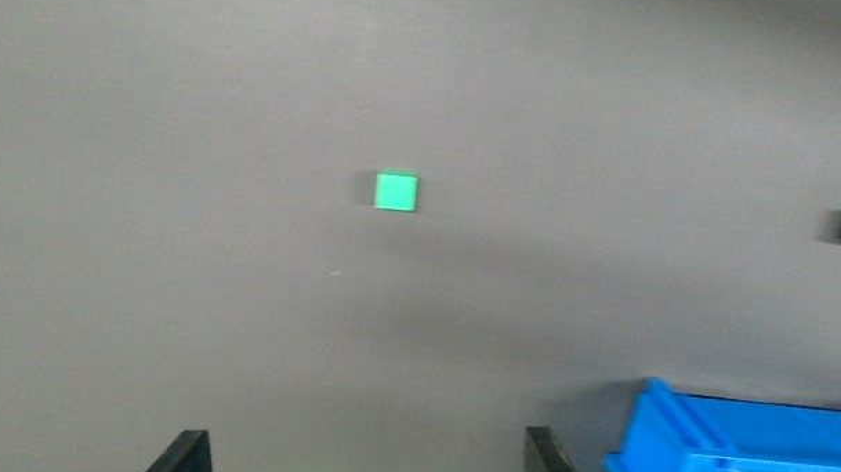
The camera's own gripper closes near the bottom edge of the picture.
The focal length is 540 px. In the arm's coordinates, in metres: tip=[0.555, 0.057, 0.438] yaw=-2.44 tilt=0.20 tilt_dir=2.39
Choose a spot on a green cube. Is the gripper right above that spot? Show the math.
Green cube: at (397, 187)
Going straight down, the gripper lands at: (383, 209)
Offset right in the picture: about 0.015 m
Offset up in the picture: about 0.024 m
Picture right, in the arm's axes = (cos(yaw), sin(yaw)) = (cos(-2.44), sin(-2.44)) = (-0.764, -0.645)
Picture up, in the arm's axes = (-sin(yaw), cos(yaw)) = (0.645, -0.764)
Move = offset right * picture right + offset up * picture up = 0.015 * (-0.764, -0.645) + 0.024 * (0.645, -0.764) = (0.004, -0.028) m
New position = tip + move = (0.555, 0.057) + (0.004, -0.028) = (0.559, 0.029) m
Length of the move = sqrt(0.004^2 + (-0.028)^2) = 0.028 m
Lined up (within 0.02 m)? 0.028 >= 0.02, so no
